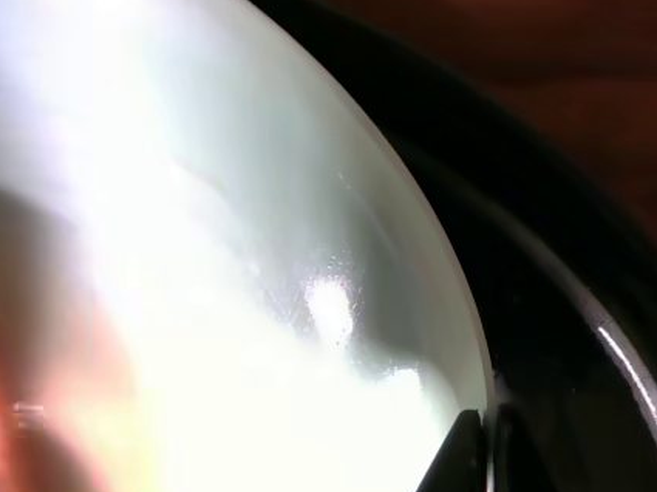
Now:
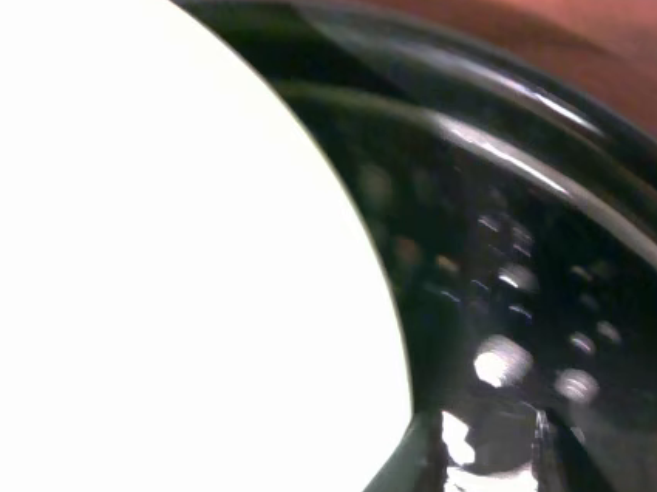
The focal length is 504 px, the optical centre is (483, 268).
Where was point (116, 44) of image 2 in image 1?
out of view
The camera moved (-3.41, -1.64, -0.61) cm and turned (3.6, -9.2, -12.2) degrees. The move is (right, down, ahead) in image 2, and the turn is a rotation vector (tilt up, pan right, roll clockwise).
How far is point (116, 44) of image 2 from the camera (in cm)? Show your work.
Same point in image 1: out of view, so can't triangulate
Estimated depth ~ 10.5 cm
